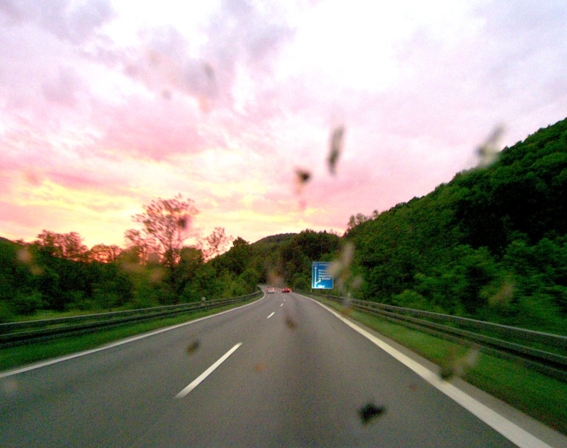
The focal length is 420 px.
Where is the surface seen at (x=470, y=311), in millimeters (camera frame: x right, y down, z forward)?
(9419, 4306, 20249)

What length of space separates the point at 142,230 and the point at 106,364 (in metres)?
40.5

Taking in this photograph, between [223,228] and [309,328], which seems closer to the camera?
[309,328]

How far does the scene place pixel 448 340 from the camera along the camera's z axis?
28.7 feet

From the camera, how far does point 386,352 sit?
970 centimetres

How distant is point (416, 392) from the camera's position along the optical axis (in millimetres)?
5827

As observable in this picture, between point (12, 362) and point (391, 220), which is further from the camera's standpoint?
point (391, 220)

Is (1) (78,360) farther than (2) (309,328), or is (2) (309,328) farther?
(2) (309,328)

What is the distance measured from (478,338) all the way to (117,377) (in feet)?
22.6

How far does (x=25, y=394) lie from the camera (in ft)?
20.7

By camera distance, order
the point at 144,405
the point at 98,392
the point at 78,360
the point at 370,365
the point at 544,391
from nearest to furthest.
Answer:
the point at 544,391, the point at 144,405, the point at 98,392, the point at 370,365, the point at 78,360

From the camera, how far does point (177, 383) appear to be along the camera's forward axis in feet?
22.6

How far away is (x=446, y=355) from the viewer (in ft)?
25.7

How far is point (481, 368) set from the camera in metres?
6.37

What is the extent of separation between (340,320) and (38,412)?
16899 millimetres

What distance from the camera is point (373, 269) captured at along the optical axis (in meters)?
48.8

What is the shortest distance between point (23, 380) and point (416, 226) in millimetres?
40398

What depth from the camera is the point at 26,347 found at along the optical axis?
1008 centimetres

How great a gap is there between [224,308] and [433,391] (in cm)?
3072

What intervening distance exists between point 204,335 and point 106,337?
11.0 feet

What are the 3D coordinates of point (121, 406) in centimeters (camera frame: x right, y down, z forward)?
(-220, 246, 543)

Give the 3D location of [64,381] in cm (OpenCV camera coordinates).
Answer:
(-397, 281, 733)

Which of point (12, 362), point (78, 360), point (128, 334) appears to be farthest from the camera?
point (128, 334)
